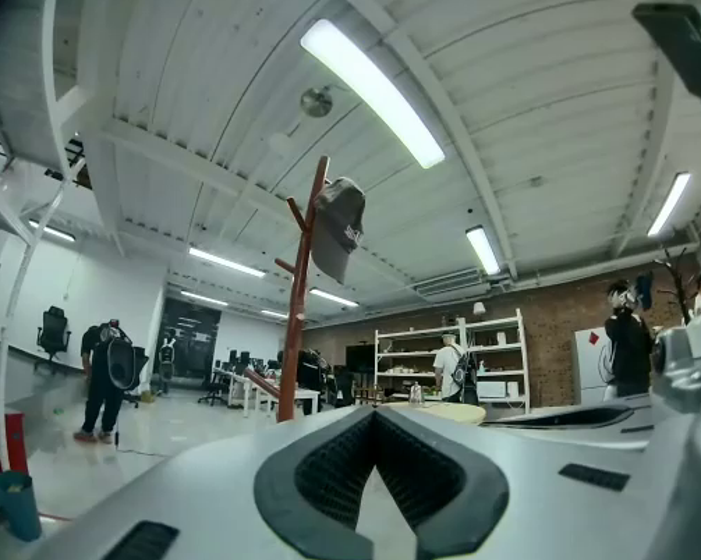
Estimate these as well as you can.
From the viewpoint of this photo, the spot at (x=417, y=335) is 10.5 ft away.
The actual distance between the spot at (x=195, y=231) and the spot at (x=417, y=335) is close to 11.6 ft.
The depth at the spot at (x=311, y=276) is 11.3 ft.
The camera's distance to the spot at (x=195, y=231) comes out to 8.0 ft.
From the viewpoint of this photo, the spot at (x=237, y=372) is 11.1 ft away.
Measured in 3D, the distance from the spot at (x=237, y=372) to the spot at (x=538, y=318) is 16.5 ft.
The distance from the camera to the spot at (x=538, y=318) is 7.5 ft.
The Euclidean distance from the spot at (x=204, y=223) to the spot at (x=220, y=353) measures 8.6 ft.
